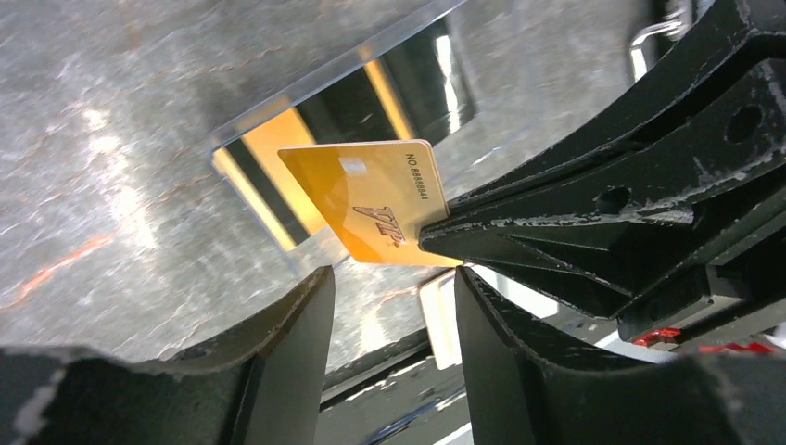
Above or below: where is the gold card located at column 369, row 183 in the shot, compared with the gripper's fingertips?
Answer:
Above.
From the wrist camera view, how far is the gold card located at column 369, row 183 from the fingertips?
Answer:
Roughly 3.5 centimeters.
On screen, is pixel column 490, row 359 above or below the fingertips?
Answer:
Below.
